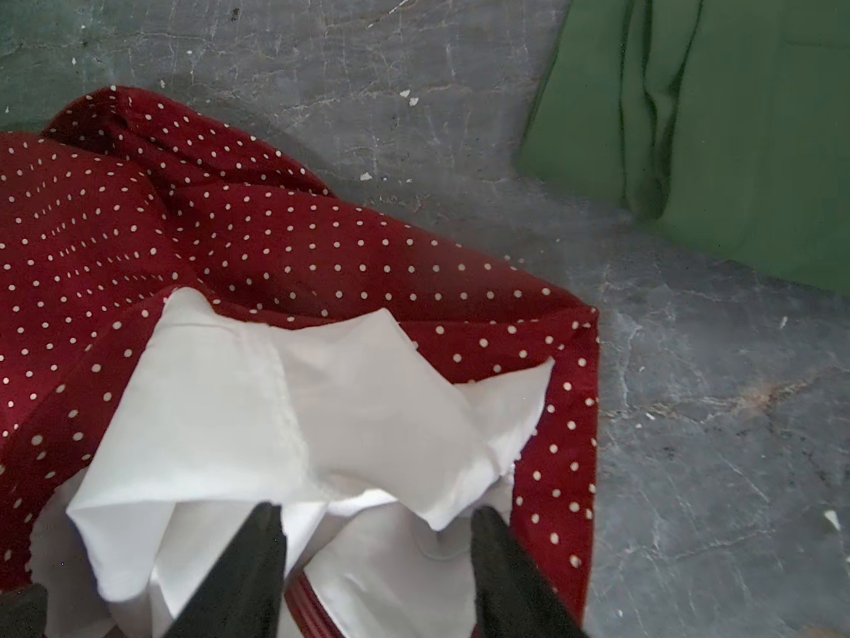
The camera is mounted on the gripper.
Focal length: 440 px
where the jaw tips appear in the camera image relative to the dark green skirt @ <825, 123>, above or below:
below
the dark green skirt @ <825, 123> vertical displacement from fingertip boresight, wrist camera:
up by 0.056 meters
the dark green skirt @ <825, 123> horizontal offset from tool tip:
right by 0.210 meters
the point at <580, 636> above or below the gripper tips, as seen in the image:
below
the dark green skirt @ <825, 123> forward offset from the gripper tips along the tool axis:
0.154 meters
